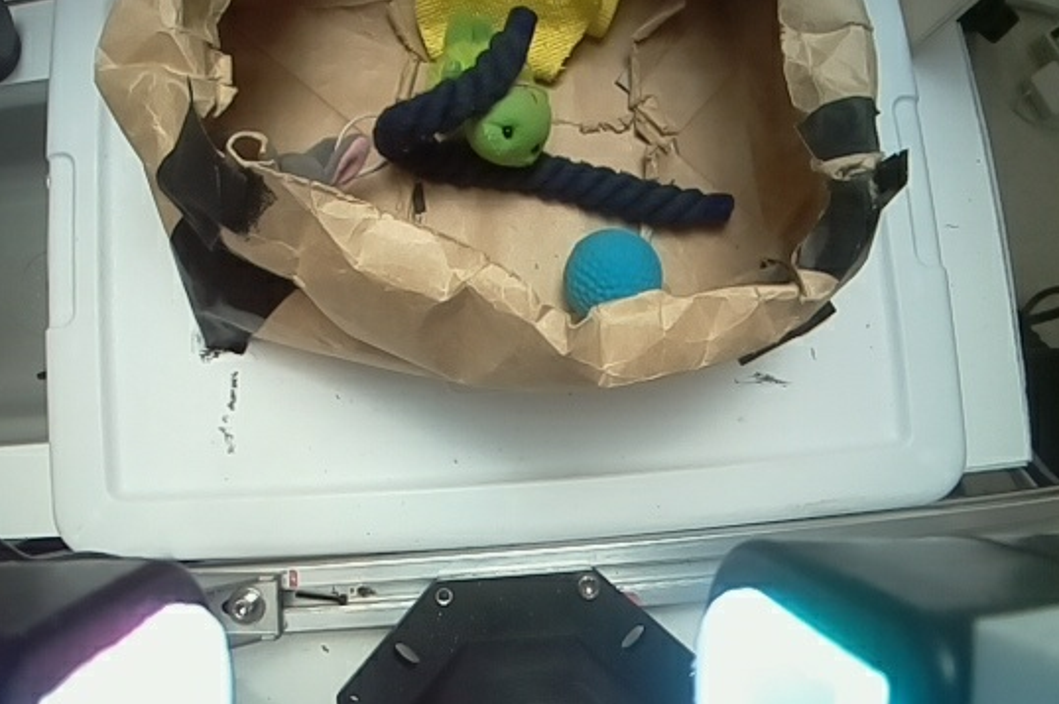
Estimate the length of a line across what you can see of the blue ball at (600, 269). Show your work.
Actual span ≈ 4.1 cm
Edge pixels: (563, 284), (653, 250)
Span in pixels = √((653 - 563)² + (284 - 250)²) = 96 px
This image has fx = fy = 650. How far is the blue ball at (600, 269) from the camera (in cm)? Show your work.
Distance from the camera = focal length × actual span / span in pixels = 650 × 4.1 / 96 = 27.8 cm
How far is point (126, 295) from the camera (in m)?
0.320
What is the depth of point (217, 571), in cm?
31.0
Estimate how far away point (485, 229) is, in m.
0.303
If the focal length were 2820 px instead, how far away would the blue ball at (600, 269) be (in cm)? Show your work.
Distance from the camera = focal length × actual span / span in pixels = 2820 × 4.1 / 96 = 120.4 cm
